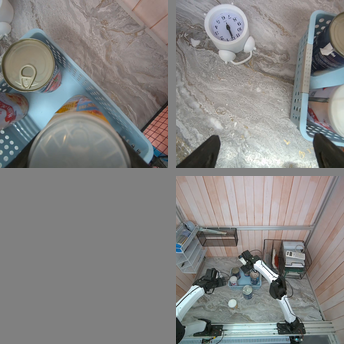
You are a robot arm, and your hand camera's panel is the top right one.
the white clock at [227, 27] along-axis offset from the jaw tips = 6.8 inches.
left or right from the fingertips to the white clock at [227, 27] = Left.
